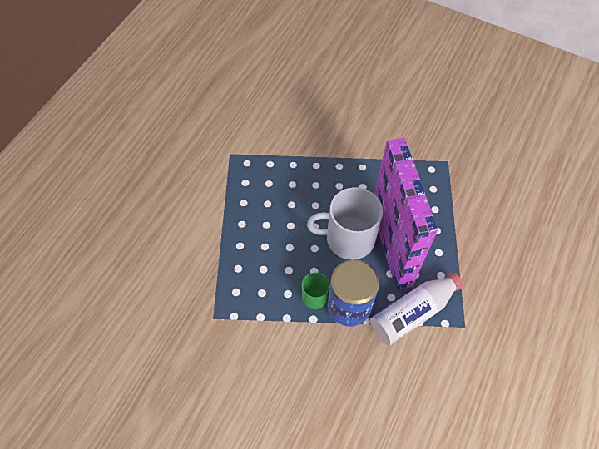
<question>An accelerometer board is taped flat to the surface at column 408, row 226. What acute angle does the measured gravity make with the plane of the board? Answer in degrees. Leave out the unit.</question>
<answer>0</answer>
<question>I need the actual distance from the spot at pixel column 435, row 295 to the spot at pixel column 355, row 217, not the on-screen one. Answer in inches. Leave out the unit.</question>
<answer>8.3</answer>
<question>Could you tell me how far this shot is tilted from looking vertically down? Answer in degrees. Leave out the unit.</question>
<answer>29</answer>
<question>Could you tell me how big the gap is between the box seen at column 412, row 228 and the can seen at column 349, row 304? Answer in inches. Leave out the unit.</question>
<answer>2.0</answer>
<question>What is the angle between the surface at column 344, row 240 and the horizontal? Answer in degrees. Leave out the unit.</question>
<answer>90</answer>
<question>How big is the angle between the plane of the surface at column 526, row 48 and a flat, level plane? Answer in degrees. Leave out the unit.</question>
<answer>0</answer>
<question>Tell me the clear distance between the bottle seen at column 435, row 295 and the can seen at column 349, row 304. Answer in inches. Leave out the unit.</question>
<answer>0.3</answer>
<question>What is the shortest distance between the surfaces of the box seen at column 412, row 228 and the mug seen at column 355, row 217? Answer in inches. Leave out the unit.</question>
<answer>0.3</answer>
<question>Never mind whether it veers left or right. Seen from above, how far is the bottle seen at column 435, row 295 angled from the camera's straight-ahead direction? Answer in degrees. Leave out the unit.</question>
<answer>54</answer>
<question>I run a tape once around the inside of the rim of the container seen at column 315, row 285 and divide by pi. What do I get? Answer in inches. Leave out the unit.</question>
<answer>1.7</answer>
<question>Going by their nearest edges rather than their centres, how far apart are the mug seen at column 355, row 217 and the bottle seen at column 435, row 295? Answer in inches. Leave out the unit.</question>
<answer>4.1</answer>
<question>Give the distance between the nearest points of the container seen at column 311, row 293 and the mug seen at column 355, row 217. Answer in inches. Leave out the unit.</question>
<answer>2.6</answer>
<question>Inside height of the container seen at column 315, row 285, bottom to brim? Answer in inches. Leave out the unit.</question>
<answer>1.9</answer>
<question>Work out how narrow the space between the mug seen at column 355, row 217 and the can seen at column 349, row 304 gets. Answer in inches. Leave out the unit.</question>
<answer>2.0</answer>
